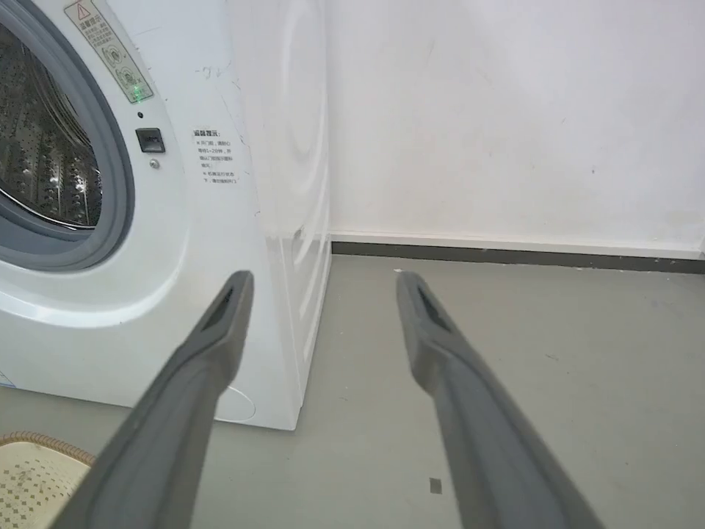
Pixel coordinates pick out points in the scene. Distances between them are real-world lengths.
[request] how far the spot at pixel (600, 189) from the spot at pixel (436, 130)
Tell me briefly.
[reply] Roughly 38.1 centimeters in a straight line.
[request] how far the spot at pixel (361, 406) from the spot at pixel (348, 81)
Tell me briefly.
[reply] Roughly 62.2 centimeters in a straight line.
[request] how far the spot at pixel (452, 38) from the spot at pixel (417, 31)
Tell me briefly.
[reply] Roughly 6.6 centimeters in a straight line.
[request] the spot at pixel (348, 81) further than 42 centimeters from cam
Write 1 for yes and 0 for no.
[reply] 1
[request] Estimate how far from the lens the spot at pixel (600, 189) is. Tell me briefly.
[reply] Roughly 81.9 centimeters from the viewpoint.
